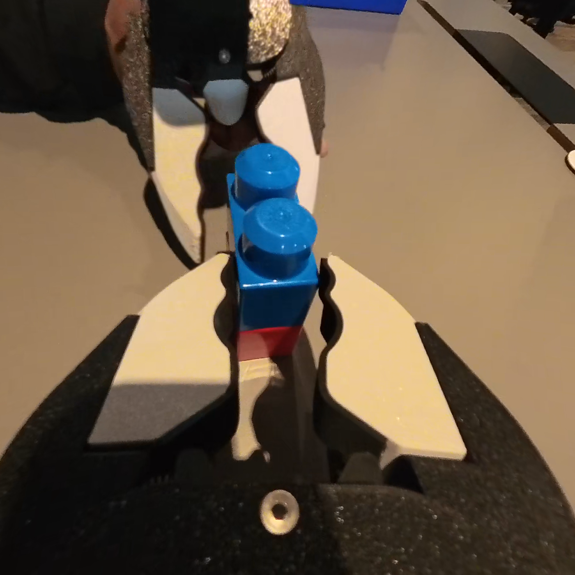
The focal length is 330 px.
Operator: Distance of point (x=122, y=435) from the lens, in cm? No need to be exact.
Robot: 6
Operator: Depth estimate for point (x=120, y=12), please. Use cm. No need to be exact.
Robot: 22
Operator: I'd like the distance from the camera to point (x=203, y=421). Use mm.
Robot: 68
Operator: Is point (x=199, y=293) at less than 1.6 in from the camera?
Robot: no
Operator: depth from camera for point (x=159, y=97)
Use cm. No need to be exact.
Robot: 16
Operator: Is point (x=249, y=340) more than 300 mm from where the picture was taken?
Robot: no
